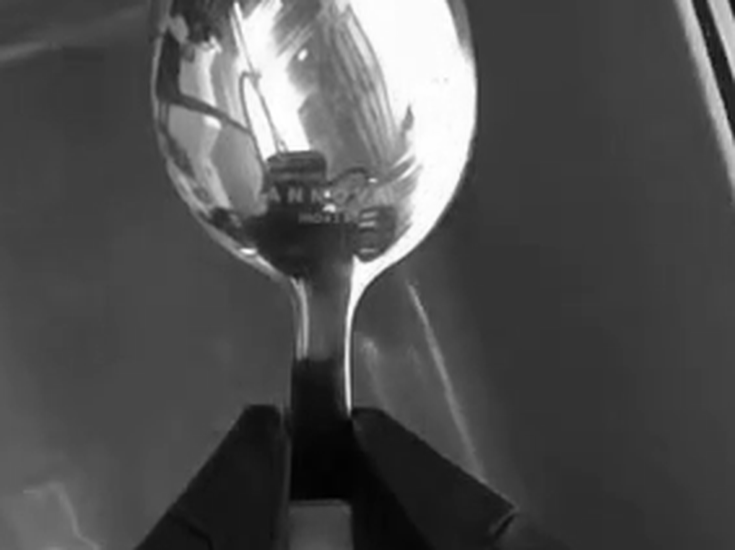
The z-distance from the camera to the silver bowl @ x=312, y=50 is 9.4 cm.
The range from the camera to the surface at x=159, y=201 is 17.2 cm.
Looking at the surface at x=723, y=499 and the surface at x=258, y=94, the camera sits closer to the surface at x=258, y=94.
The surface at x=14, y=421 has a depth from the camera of 16.0 cm.
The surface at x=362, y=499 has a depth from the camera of 8.7 cm.
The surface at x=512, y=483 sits 21.0 cm from the camera.
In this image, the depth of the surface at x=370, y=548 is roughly 8.5 cm.
